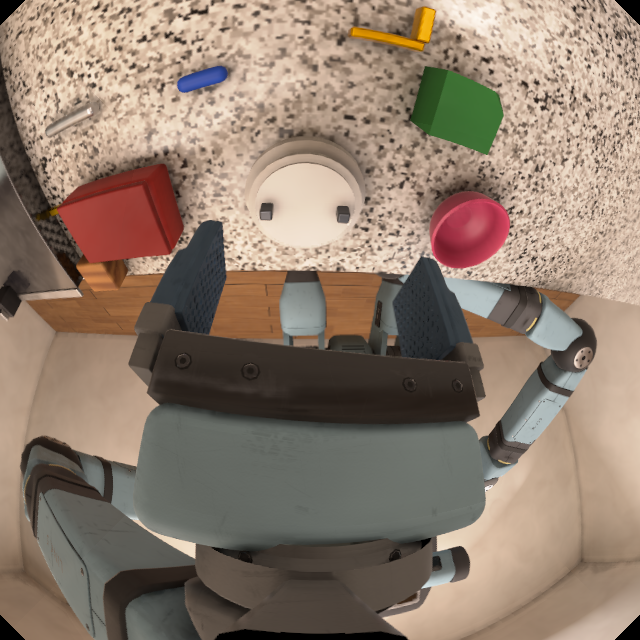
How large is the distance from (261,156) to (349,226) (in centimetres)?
9.5

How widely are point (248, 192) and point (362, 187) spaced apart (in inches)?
3.78

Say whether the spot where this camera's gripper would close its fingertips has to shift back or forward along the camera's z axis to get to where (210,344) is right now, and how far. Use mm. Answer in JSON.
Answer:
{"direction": "back", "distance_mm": 64}

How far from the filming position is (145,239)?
0.19 meters

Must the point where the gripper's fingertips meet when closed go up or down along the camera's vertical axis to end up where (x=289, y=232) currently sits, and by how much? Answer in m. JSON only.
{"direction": "up", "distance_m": 0.047}

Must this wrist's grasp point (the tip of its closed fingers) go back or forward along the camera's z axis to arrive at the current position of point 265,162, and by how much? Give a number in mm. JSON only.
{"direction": "forward", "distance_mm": 47}

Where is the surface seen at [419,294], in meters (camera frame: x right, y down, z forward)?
(0.048, -0.012, 0.119)

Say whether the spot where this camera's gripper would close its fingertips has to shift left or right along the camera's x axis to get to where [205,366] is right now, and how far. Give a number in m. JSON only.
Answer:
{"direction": "left", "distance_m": 0.028}

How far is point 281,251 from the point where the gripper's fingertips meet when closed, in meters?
0.16

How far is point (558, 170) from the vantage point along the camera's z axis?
0.538 feet

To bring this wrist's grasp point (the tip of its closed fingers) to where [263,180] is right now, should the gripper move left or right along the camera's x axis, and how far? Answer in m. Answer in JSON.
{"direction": "left", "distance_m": 0.042}

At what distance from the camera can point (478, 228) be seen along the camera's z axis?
23.0cm

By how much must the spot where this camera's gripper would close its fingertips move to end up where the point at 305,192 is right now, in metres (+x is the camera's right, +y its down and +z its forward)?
(-0.011, -0.069, 0.054)

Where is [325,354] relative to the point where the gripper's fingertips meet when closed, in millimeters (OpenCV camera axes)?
(2, 37, -59)

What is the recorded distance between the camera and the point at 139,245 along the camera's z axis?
0.20 meters

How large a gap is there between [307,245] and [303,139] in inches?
3.69

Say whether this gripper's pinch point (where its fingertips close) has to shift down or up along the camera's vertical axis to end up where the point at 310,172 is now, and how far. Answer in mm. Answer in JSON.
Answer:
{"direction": "up", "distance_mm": 79}

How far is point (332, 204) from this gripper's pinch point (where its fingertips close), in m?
0.09

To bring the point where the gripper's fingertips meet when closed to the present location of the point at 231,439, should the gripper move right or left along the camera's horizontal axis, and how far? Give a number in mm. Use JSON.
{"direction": "left", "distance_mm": 19}

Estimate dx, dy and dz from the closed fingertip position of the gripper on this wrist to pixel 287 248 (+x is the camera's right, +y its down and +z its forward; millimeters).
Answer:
(-34, -48, 142)
